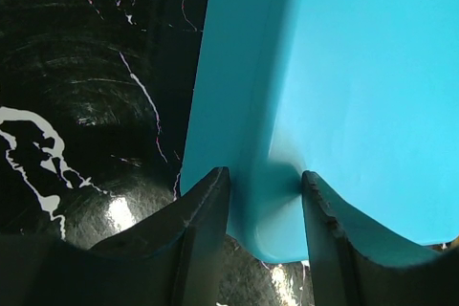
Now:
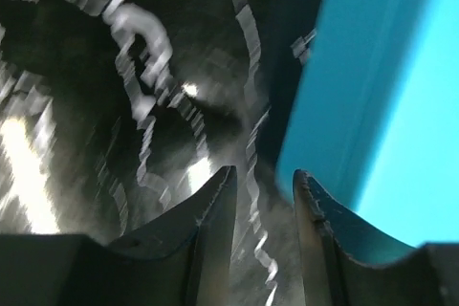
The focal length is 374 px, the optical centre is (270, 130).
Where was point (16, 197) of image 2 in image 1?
out of view
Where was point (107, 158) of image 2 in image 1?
hidden
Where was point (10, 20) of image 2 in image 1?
out of view
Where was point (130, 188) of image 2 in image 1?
hidden
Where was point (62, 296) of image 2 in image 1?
on the gripper
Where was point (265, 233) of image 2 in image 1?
hidden
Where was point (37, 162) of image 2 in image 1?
out of view
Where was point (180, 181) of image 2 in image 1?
hidden
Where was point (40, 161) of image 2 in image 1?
out of view
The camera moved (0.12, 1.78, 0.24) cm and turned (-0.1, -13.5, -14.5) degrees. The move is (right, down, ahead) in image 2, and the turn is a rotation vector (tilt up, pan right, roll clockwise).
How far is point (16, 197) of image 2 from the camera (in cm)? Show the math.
Same point in image 1: out of view, so can't triangulate
Estimated depth ≈ 15.1 cm
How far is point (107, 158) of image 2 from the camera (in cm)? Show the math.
Same point in image 1: hidden, so can't triangulate
Estimated depth ≈ 16.2 cm
